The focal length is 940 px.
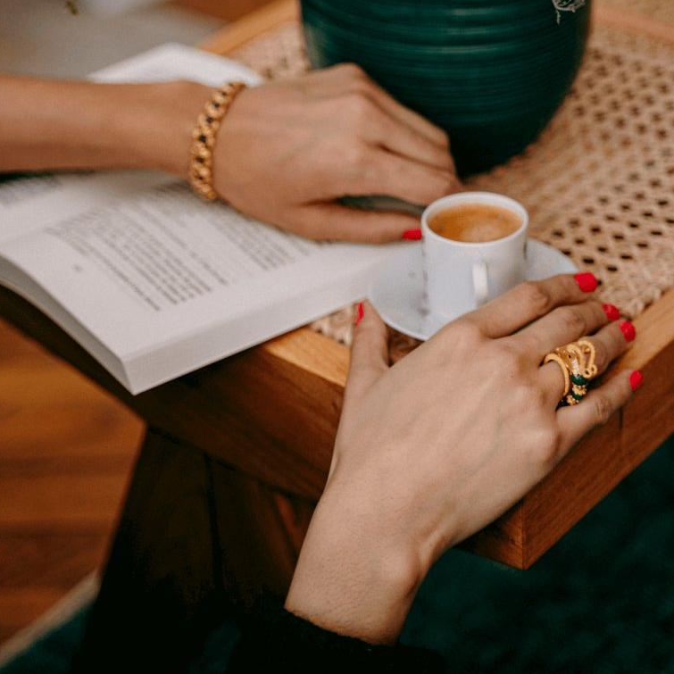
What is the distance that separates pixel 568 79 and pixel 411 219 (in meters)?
0.17

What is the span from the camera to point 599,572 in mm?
793

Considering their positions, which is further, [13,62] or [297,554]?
[13,62]

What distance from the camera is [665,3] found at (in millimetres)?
964

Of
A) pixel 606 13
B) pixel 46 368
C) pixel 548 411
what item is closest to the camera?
pixel 548 411

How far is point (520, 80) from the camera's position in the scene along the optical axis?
69 centimetres

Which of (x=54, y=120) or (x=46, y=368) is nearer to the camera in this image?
(x=54, y=120)

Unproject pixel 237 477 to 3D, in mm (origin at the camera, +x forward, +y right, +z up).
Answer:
(738, -78, -110)

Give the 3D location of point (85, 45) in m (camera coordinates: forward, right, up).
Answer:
(2.45, -0.65, 0.76)

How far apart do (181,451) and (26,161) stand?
0.28 metres

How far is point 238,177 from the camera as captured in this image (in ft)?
2.31

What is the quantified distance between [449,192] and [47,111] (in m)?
0.33

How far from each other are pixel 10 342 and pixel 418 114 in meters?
1.11

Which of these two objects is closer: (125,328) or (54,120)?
(125,328)

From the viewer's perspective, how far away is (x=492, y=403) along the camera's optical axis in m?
0.51

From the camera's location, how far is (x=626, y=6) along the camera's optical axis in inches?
37.8

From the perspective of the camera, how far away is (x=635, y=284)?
63 centimetres

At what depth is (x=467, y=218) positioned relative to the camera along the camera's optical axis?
2.07ft

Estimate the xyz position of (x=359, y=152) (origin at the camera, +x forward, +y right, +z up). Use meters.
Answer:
(0.66, 0.02, 0.13)

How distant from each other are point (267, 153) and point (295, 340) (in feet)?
0.48

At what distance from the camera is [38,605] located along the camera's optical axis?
1.15m

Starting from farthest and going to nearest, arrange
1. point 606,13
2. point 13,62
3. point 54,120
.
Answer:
point 13,62, point 606,13, point 54,120

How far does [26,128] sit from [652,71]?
547 mm
